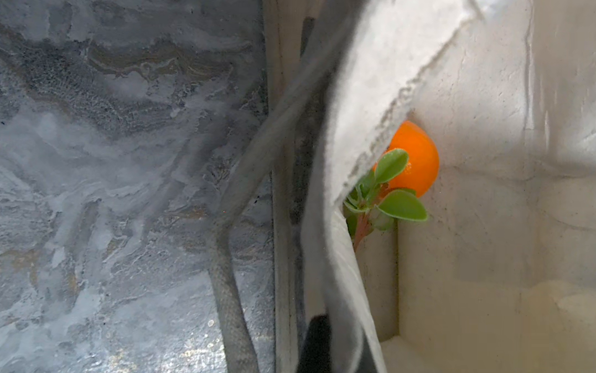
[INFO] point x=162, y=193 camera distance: 271 mm
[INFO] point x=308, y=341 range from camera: 82 mm
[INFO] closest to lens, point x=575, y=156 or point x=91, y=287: point x=575, y=156
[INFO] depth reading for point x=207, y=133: 276 mm
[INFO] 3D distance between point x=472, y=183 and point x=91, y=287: 281 mm
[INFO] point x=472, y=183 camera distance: 284 mm
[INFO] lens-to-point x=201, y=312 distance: 282 mm
